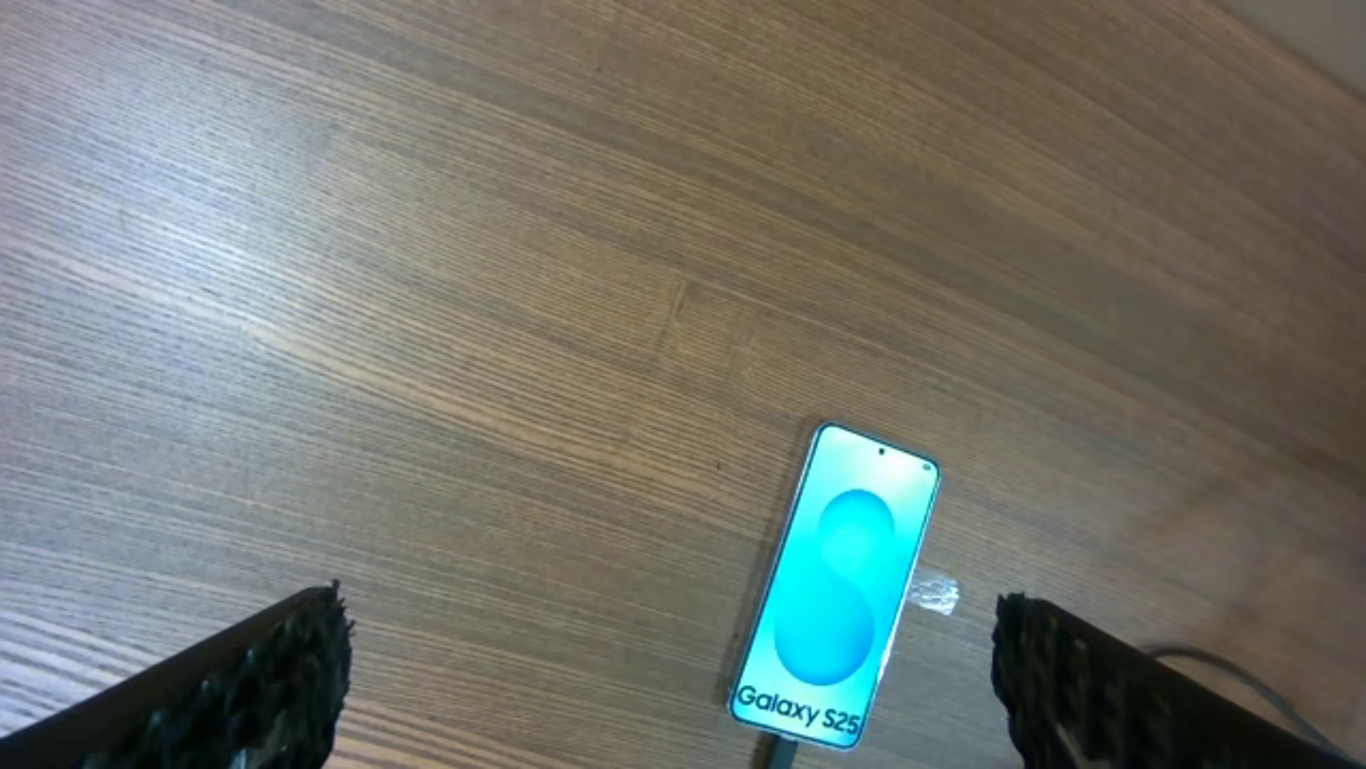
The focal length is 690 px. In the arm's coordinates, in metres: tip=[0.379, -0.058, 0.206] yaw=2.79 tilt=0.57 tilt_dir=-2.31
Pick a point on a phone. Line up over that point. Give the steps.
Phone: at (818, 652)
Where the gripper would land: (563, 493)
Gap right in the image ≈ 0.121 m
Gap up in the image ≈ -0.076 m
Image right, in the arm's axes = (cos(yaw), sin(yaw)) = (cos(2.79), sin(2.79)) = (-0.939, 0.344)
Image up, in the arm's axes = (-sin(yaw), cos(yaw)) = (-0.344, -0.939)
Move = gap right × image right + gap up × image up = 0.121 × (-0.939, 0.344) + (-0.076) × (-0.344, -0.939) = (-0.087, 0.113) m
New position = tip + move = (0.379, -0.058) + (-0.087, 0.113) = (0.292, 0.055) m
Distance to move = √((-0.087)² + 0.113²) = 0.143 m
Already lined up (within 0.02 m)? 0.143 ≥ 0.02, so no
